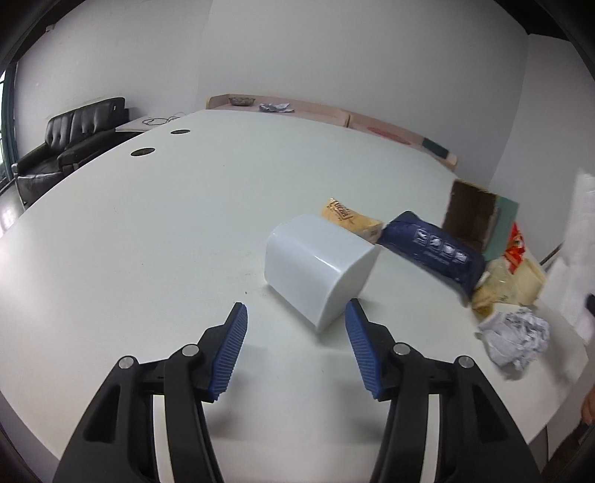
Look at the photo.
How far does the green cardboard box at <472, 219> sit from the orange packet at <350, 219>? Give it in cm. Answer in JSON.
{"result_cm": 23.8}
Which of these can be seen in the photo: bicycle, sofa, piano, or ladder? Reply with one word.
Sofa
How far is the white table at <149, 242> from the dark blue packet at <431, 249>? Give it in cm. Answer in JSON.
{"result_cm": 28.1}
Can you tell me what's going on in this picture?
A gripper with two blue-padded fingers is held over a large white table, facing a glossy white rounded object, with packets, an open box and crumpled wrapping off to the right.
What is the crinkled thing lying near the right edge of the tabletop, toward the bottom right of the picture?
A crumpled silvery-white wad
